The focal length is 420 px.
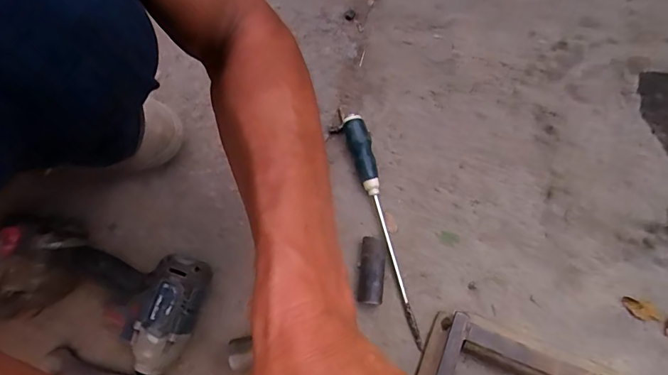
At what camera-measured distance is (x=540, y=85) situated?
57.0 centimetres

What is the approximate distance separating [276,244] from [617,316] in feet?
1.581

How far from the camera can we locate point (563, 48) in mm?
582

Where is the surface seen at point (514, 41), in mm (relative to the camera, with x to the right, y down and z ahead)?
(247, -201, 579)

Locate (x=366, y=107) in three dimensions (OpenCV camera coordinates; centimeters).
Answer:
(4.2, -10.4, 54.9)

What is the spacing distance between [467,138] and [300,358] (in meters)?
0.432

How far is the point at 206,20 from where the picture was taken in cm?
26.4

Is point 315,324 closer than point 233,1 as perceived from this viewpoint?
Yes

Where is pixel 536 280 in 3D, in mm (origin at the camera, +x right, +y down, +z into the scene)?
(245, 113, 511)

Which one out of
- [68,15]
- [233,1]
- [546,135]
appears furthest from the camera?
[546,135]

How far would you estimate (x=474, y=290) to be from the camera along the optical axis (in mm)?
511

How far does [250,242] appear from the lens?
0.519 metres

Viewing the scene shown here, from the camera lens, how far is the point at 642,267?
51.4 cm

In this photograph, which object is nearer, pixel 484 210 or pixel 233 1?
pixel 233 1

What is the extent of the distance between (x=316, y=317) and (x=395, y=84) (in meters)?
0.418

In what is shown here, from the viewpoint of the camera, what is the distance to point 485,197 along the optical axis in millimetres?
536

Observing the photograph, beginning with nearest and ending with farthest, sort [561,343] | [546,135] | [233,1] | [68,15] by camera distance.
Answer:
1. [68,15]
2. [233,1]
3. [561,343]
4. [546,135]

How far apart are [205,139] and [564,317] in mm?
492

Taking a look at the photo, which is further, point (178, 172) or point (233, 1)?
point (178, 172)

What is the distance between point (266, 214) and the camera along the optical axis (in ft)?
0.769

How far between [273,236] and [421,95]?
1.303ft

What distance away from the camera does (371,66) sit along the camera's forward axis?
57.2 cm

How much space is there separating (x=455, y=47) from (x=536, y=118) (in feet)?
0.469
